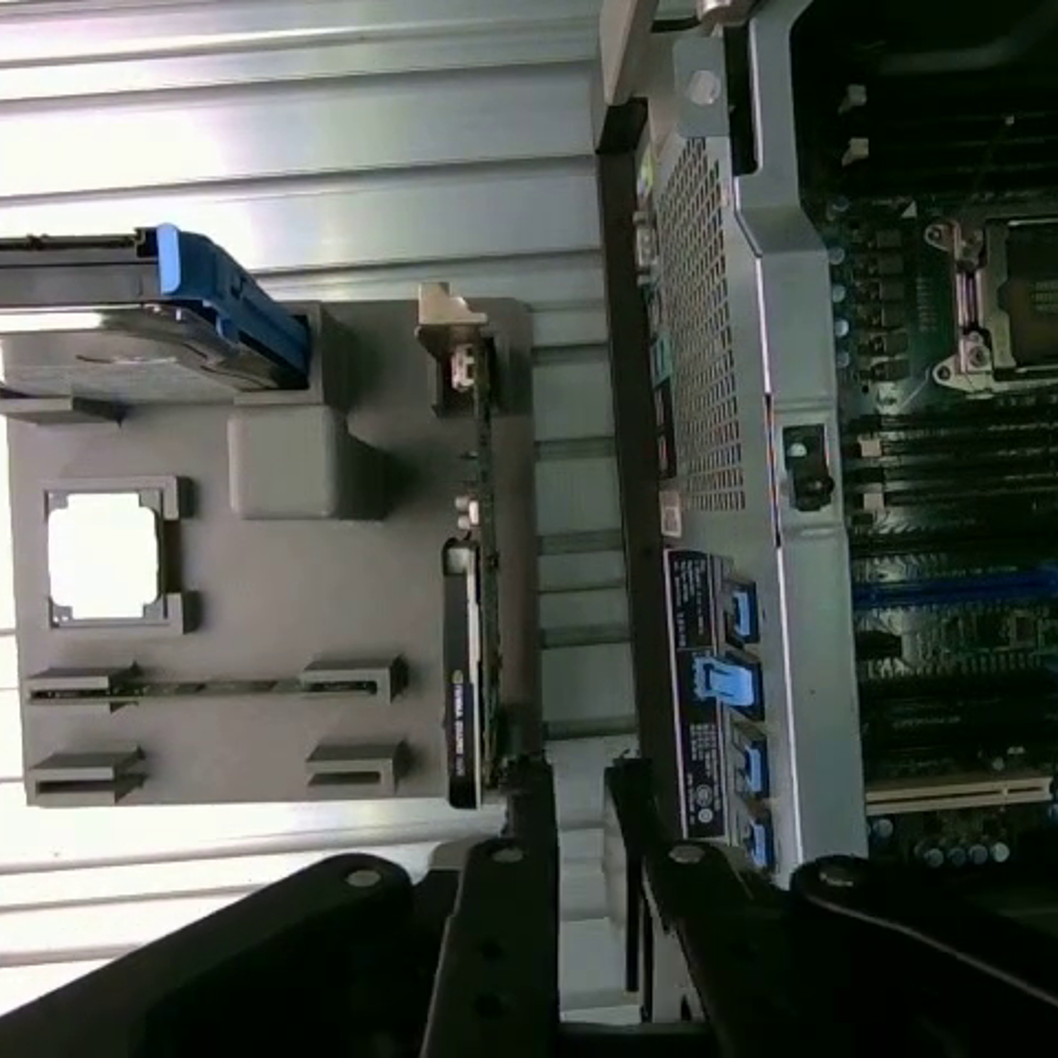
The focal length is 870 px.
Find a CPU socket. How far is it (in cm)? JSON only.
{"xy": [1054, 276], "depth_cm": 34.7}
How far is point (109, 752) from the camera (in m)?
0.36
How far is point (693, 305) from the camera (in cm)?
26.8
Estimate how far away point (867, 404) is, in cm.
34.9
